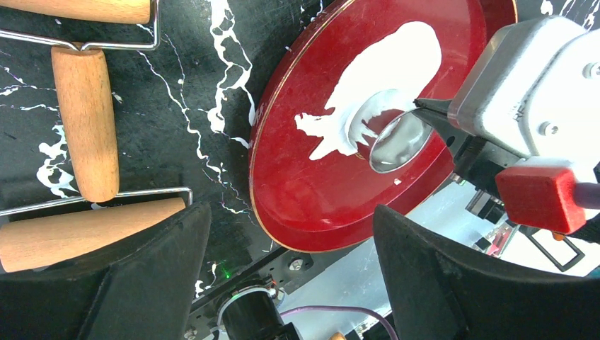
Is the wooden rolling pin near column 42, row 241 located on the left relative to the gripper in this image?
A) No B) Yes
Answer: B) Yes
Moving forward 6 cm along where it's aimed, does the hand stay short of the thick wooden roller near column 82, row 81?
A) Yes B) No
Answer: B) No
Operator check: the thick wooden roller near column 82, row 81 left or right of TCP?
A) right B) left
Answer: B) left
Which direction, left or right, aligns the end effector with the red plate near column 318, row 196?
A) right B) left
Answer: A) right
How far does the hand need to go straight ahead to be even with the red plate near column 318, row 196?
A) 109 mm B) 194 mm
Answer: A) 109 mm
